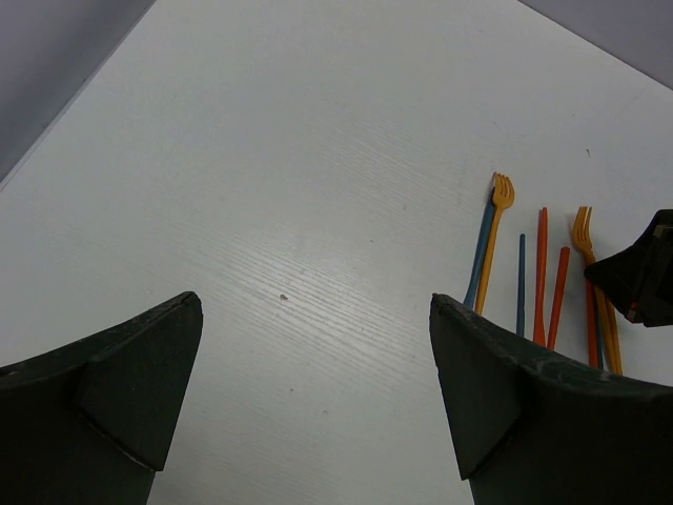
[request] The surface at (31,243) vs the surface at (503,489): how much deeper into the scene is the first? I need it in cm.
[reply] 24.8 cm
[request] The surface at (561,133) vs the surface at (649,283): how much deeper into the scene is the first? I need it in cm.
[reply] 15.1 cm
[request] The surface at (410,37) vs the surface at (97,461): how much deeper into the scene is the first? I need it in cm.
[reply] 39.5 cm
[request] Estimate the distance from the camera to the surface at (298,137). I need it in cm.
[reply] 41.2 cm
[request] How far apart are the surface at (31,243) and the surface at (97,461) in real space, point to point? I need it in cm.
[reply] 32.3 cm
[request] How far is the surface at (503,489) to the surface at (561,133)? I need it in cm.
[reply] 50.9 cm
